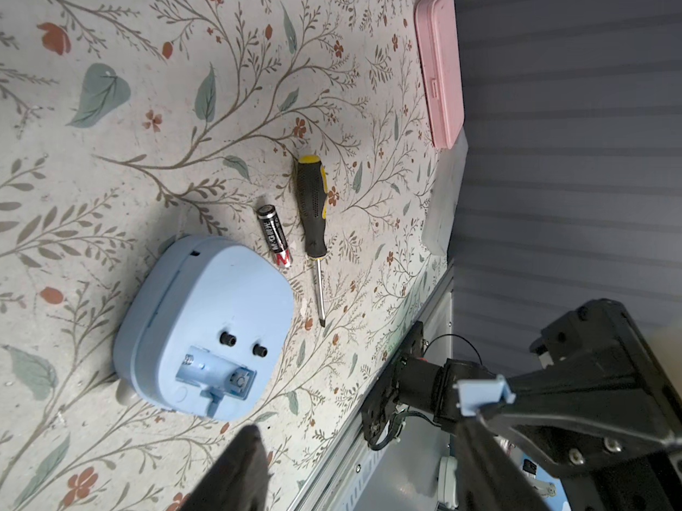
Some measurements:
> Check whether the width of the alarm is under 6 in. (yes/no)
Yes
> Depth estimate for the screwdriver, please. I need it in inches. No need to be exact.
12
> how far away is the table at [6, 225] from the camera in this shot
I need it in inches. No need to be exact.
6
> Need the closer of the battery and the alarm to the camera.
alarm
